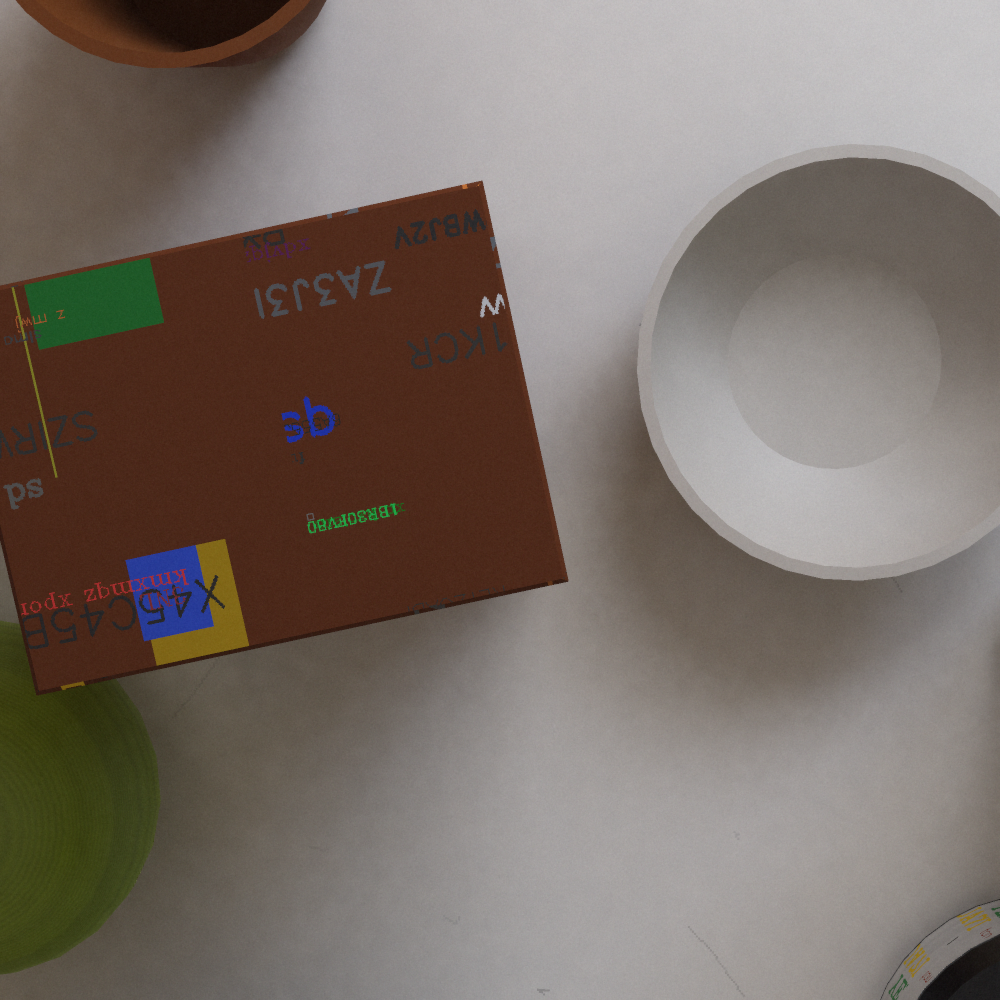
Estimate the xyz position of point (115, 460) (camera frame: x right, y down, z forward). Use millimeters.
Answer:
(-64, -7, 371)

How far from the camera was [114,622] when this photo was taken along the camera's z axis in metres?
0.373

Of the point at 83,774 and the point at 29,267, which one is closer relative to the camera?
the point at 83,774

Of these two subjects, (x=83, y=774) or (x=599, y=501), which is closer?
(x=83, y=774)

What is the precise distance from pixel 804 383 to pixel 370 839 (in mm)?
154

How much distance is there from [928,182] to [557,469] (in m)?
0.112

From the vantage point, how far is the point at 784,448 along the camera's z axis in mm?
539

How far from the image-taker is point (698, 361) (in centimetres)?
53.2

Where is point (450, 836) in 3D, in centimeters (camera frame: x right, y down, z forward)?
(-1.2, 8.3, 55.1)

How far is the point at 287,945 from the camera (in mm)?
553

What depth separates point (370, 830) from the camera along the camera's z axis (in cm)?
55.1

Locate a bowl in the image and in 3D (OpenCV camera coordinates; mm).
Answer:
(833,362), at (80, -33, 538)

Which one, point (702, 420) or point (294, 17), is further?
point (702, 420)

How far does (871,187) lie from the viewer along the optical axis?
519 millimetres

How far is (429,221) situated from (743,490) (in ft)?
0.592

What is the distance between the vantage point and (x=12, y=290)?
14.53 inches

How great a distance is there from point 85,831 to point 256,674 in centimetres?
7.6

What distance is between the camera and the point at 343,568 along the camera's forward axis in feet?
1.222
